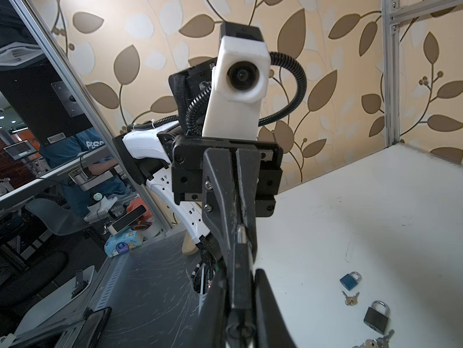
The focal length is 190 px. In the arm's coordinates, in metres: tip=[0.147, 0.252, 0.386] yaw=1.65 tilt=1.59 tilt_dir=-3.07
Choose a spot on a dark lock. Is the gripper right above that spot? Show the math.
Dark lock: at (238, 289)
Where the gripper would land: (238, 280)
Offset right in the image: about 0.005 m
Offset up in the image: about -0.014 m
Image right, in the arm's axes = (cos(yaw), sin(yaw)) = (cos(1.65), sin(1.65)) = (-0.079, 0.997)
Image up, in the arm's axes = (-sin(yaw), cos(yaw)) = (-0.997, -0.079)
Move = offset right * image right + offset up * image up = 0.005 * (-0.079, 0.997) + (-0.014) * (-0.997, -0.079) = (0.014, 0.006) m
Goal = tip + move = (0.147, 0.252) + (0.014, 0.006) = (0.161, 0.258) m
Distance to move = sqrt(0.014^2 + 0.006^2) = 0.015 m
Lined up (within 0.02 m)? 0.015 < 0.02, so yes
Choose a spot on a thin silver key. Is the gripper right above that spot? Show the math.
Thin silver key: at (240, 235)
Where the gripper would land: (238, 280)
Offset right in the image: about 0.004 m
Offset up in the image: about 0.017 m
Image right, in the arm's axes = (cos(yaw), sin(yaw)) = (cos(1.65), sin(1.65)) = (-0.079, 0.997)
Image up, in the arm's axes = (-sin(yaw), cos(yaw)) = (-0.997, -0.079)
Move = offset right * image right + offset up * image up = 0.004 * (-0.079, 0.997) + 0.017 * (-0.997, -0.079) = (-0.017, 0.003) m
Goal = tip + move = (0.147, 0.252) + (-0.017, 0.003) = (0.130, 0.255) m
Distance to move = sqrt((-0.017)^2 + 0.003^2) = 0.017 m
Lined up (within 0.02 m)? 0.017 < 0.02, so yes
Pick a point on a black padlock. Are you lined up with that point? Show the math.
Black padlock: at (377, 316)
Where the gripper would land: (238, 280)
Offset right in the image: about 0.146 m
Offset up in the image: about 0.149 m, after correcting for the viewing angle (in raw pixels, the point is below the landing spot)
Image right, in the arm's axes = (cos(yaw), sin(yaw)) = (cos(1.65), sin(1.65)) = (-0.079, 0.997)
Image up, in the arm's axes = (-sin(yaw), cos(yaw)) = (-0.997, -0.079)
Move = offset right * image right + offset up * image up = 0.146 * (-0.079, 0.997) + 0.149 * (-0.997, -0.079) = (-0.160, 0.134) m
Goal = tip + move = (0.147, 0.252) + (-0.160, 0.134) = (-0.013, 0.386) m
Distance to move = sqrt((-0.160)^2 + 0.134^2) = 0.209 m
Lined up (within 0.02 m)? 0.209 >= 0.02, so no
